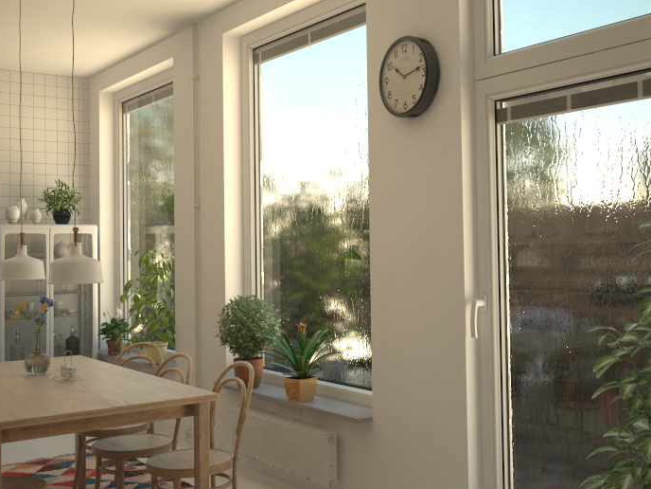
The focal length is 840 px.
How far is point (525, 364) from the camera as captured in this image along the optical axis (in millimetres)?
3437

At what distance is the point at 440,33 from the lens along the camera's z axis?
145 inches

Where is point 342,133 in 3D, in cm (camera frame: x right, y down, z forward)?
(9, -62, 463)

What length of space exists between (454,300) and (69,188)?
4800mm

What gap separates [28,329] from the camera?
6.82m

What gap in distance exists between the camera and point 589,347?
3.16m

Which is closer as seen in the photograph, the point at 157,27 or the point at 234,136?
the point at 234,136

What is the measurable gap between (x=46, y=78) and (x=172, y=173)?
1735 mm

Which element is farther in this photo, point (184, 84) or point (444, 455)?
point (184, 84)

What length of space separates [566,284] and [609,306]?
22cm

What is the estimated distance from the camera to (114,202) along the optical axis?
7434mm

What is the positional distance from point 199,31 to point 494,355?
3289 millimetres

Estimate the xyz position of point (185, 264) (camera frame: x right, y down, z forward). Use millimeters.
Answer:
(-965, 139, 5908)

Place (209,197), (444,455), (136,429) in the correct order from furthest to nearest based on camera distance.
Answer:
(209,197), (136,429), (444,455)

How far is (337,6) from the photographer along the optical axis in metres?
4.59

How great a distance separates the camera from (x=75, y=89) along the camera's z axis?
7.50m

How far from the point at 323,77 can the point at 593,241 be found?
2.15 metres

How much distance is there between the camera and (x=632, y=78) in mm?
2982

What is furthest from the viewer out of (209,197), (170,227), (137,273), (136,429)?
(137,273)

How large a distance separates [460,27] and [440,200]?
753 millimetres

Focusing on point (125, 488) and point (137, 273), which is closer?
point (125, 488)

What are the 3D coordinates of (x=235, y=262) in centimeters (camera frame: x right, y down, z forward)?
(-58, 12, 546)

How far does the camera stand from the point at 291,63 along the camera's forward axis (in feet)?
16.6
